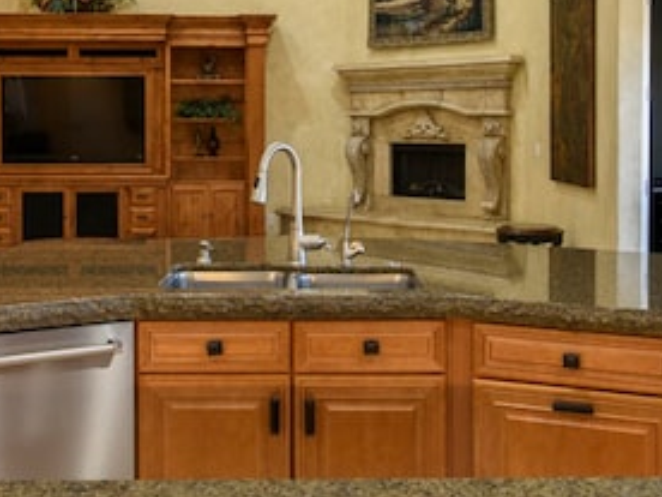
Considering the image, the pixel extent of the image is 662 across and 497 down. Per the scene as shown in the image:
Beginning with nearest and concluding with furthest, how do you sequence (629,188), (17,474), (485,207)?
(17,474) → (629,188) → (485,207)

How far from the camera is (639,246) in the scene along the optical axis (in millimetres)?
5721

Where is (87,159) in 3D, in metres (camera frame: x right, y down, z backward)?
(-2.22, -0.81, -8.18)

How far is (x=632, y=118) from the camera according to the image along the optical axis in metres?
5.68

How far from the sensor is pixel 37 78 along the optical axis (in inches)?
317

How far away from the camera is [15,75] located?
801 cm

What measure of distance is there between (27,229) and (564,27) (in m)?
4.94

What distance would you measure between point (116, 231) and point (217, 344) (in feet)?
20.0

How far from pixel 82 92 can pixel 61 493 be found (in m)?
7.49

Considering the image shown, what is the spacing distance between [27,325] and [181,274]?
0.60 metres

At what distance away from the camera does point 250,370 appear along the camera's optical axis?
7.77ft

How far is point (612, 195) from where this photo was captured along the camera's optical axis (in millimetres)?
5764

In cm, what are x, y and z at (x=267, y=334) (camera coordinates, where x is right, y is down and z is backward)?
(-17, 22, -237)

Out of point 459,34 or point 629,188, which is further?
point 459,34

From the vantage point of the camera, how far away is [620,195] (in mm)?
5715

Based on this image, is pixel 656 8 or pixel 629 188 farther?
pixel 656 8

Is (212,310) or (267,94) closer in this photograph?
(212,310)

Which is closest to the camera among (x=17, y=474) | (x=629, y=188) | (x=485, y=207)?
(x=17, y=474)

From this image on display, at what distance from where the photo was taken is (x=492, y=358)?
2.35m

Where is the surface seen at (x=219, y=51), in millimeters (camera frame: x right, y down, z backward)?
(-1060, -1866, -8445)

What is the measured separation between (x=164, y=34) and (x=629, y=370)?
21.2 ft

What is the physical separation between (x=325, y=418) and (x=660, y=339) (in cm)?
84

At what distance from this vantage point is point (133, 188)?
8107mm
